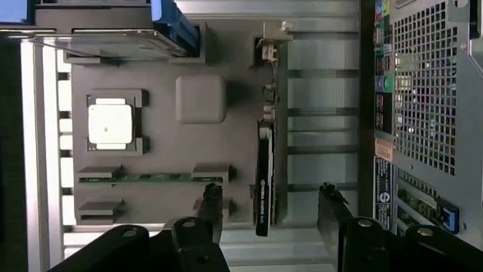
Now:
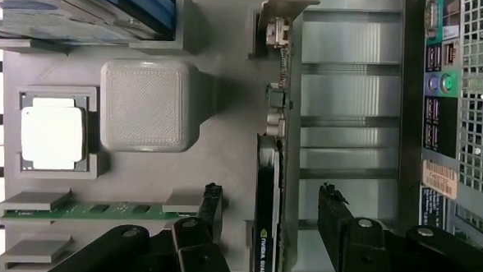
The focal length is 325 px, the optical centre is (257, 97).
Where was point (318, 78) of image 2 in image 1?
[300, 81]
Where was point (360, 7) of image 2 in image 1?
[328, 29]
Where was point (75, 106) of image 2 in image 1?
[126, 103]
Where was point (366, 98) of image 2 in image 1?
[335, 94]
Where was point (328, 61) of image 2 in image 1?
[307, 68]
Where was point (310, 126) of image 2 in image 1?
[295, 116]
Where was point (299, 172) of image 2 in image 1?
[287, 149]
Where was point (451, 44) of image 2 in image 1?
[388, 56]
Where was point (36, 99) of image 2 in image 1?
[98, 99]
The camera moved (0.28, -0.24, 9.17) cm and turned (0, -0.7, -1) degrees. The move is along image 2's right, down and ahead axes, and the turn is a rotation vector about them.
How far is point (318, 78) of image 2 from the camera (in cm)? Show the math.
Match in image 1: (300, 81)
Lens distortion: small
Corrected for the turn = (300, 81) rotated by (0, 0.7, 1) degrees = (304, 82)
Parallax in x = 304 - 318 = -14 px
Pixels from centre = 304 - 257 = 47 px
Depth = (focal length * move right - pixels from centre * move ahead) / parallax = (325 * 0.28 - 47 * 9.17) / (-14) = (91 - 430.99) / (-14) = -339.99 / (-14) = 24.3 cm
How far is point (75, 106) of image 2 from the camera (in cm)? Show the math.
Match in image 1: (126, 103)
Lens distortion: small
Corrected for the turn = (126, 103) rotated by (0, 0.7, 1) degrees = (131, 101)
Parallax in x = 131 - 75 = 56 px
Pixels from centre = 131 - 257 = -126 px
Depth = (focal length * move right - pixels from centre * move ahead) / parallax = (325 * 0.28 - (-126) * 9.17) / 56 = (91 - (-1155.42)) / 56 = 1246.42 / 56 = 22.3 cm
